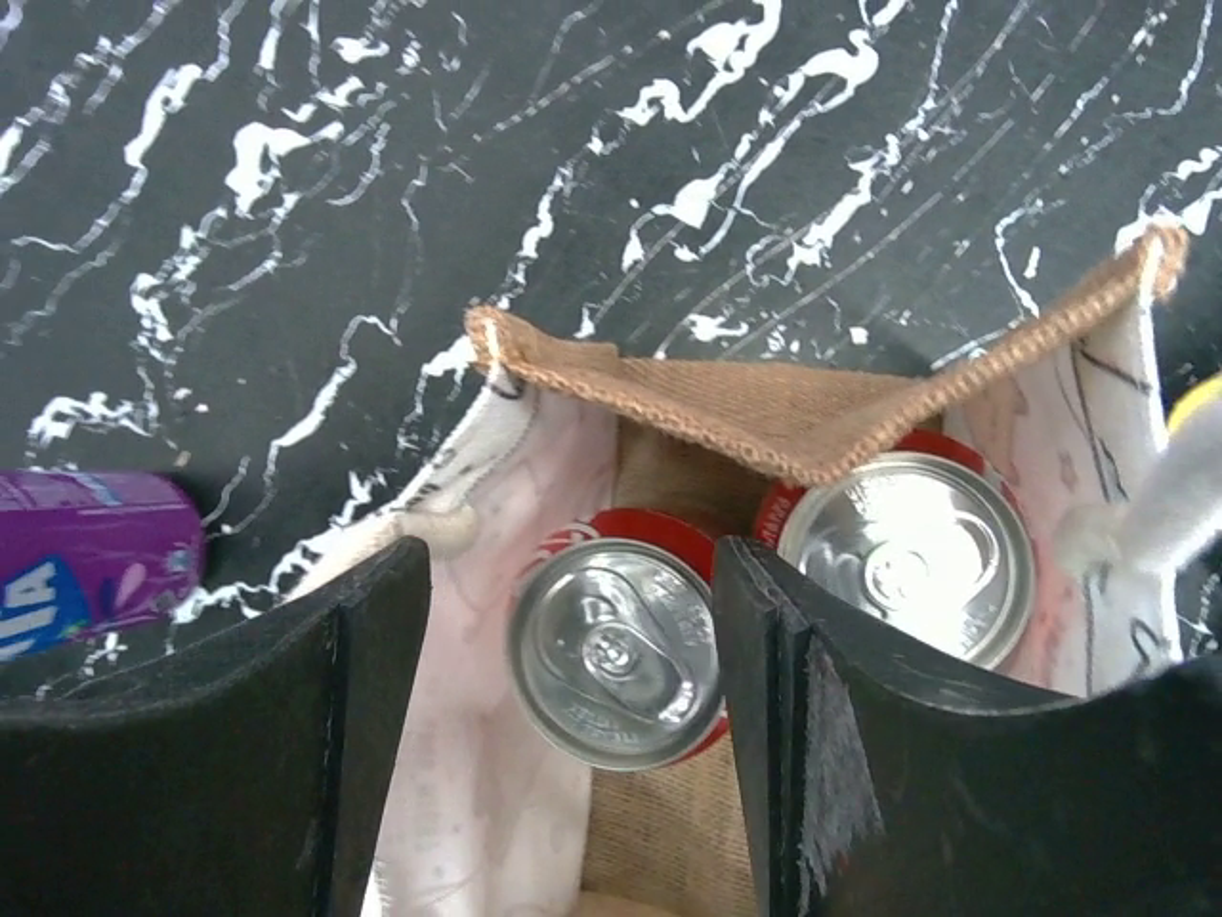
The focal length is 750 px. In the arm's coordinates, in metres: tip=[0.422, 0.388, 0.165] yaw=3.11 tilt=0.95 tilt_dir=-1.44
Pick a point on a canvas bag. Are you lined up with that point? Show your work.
Canvas bag: at (1058, 405)
Spot straight below the gripper: (596, 544)
Offset right in the image ≈ 0.100 m
Offset up in the image ≈ 0.030 m
Image right, in the arm's axes = (cos(yaw), sin(yaw)) = (cos(3.11), sin(3.11)) = (-1.000, 0.032)
Image up, in the arm's axes = (-sin(yaw), cos(yaw)) = (-0.032, -1.000)
Move = offset right × image right + offset up × image up = 0.100 × (-1.000, 0.032) + 0.030 × (-0.032, -1.000) = (-0.101, -0.027) m
Goal = tip + move = (0.422, 0.388) + (-0.101, -0.027) = (0.321, 0.361) m
Length of the move = √((-0.101)² + (-0.027)²) = 0.105 m
Lined up (within 0.02 m)? 0.105 ≥ 0.02, so no
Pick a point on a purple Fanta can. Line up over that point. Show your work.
Purple Fanta can: at (100, 549)
Spot straight below the gripper: (596, 544)
Offset right in the image ≈ -0.196 m
Offset up in the image ≈ -0.008 m
Image right, in the arm's axes = (cos(yaw), sin(yaw)) = (cos(3.11), sin(3.11)) = (-1.000, 0.032)
Image up, in the arm's axes = (-sin(yaw), cos(yaw)) = (-0.032, -1.000)
Move = offset right × image right + offset up × image up = -0.196 × (-1.000, 0.032) + (-0.008) × (-0.032, -1.000) = (0.196, 0.002) m
Goal = tip + move = (0.422, 0.388) + (0.196, 0.002) = (0.618, 0.390) m
Length of the move = √(0.196² + 0.002²) = 0.196 m
Lined up already (within 0.02 m)? 0.196 ≥ 0.02, so no
